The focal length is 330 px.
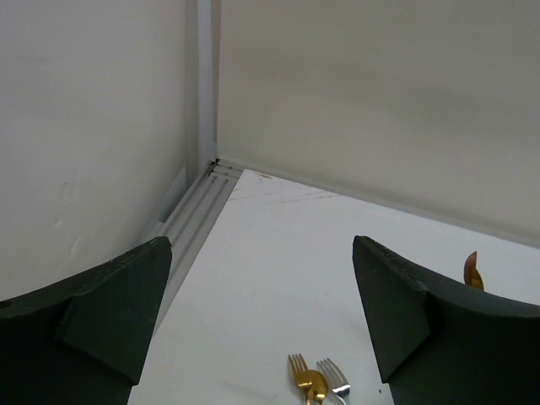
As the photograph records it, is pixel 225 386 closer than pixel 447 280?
No

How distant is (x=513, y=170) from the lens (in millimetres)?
703

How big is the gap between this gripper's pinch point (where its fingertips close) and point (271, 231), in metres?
0.538

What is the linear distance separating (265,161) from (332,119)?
20.6 cm

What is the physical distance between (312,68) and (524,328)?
684 mm

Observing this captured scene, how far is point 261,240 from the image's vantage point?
2.182ft

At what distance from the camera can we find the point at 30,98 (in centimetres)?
33.4

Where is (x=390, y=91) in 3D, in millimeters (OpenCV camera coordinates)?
(235, -232, 656)

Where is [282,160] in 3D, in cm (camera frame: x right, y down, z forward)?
(2.4, -11.7, 82.8)

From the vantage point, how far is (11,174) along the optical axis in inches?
13.19

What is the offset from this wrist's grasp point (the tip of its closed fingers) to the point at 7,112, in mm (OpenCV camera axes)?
(-248, -107, 163)

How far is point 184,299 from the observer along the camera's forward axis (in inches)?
21.41

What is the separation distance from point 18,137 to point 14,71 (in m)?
0.063

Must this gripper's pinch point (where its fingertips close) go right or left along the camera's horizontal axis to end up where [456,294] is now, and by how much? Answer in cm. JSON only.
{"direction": "right", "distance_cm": 5.1}

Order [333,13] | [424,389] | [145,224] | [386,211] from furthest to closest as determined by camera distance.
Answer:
1. [386,211]
2. [145,224]
3. [333,13]
4. [424,389]

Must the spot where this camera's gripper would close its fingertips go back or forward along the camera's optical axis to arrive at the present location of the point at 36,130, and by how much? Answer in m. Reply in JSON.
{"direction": "forward", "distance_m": 0.202}

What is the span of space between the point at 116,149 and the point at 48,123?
160 millimetres

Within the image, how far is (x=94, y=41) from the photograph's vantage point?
0.407m

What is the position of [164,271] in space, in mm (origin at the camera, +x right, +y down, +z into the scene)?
(-47, 28, 143)

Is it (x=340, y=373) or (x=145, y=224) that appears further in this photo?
(x=145, y=224)

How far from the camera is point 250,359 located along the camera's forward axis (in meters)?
0.488

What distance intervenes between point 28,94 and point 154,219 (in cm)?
47.7

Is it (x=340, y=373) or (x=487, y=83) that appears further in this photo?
(x=487, y=83)

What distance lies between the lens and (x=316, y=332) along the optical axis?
53.4cm

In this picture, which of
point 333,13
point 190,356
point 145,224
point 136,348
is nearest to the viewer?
point 136,348

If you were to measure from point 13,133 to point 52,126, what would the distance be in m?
0.051

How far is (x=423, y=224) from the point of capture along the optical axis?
77.5cm
